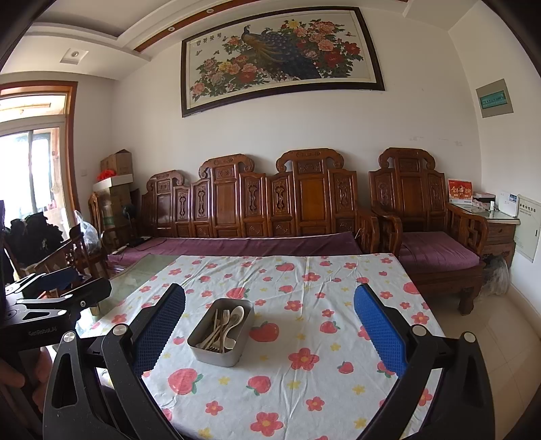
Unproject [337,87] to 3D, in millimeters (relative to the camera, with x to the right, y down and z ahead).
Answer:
(536, -1104, 1298)

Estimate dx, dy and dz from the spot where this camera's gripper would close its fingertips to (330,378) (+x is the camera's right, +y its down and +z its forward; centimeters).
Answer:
(12.5, 27.3, 20.6)

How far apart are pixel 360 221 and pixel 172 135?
1835 mm

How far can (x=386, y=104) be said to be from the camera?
4.077ft

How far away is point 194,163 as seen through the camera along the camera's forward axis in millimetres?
1775

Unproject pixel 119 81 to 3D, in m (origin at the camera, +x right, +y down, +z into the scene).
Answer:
(-2.050, -2.007, 1.729)

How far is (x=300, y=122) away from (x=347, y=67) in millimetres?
649

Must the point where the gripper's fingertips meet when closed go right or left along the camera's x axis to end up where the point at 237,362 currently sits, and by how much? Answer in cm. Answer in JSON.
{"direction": "left", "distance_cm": 7.4}

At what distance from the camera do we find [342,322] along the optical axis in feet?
1.649

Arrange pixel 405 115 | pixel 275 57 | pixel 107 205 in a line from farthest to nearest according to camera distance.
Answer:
1. pixel 107 205
2. pixel 275 57
3. pixel 405 115

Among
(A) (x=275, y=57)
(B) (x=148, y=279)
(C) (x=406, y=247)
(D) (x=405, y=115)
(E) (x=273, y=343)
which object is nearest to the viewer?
(E) (x=273, y=343)

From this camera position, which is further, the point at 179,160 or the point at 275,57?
the point at 179,160

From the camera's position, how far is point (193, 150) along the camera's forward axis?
1742 mm

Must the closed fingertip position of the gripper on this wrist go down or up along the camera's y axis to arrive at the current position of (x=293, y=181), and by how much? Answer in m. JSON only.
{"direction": "up", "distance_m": 0.389}

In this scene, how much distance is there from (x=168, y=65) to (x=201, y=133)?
1.027m

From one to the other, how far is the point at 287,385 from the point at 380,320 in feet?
1.234

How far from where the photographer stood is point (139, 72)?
5.366 feet

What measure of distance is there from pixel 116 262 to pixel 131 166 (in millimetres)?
1169

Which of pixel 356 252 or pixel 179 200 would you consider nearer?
pixel 356 252

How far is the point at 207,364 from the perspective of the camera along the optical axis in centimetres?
39.9

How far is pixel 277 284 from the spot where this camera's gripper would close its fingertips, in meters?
0.629

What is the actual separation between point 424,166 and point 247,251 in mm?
1520

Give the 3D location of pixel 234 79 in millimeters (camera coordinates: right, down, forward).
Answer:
(-299, -1294, 1452)

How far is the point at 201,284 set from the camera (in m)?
0.779

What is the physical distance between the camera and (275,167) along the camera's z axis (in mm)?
1614

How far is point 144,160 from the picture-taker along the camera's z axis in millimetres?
1906

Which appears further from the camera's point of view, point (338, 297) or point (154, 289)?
point (154, 289)
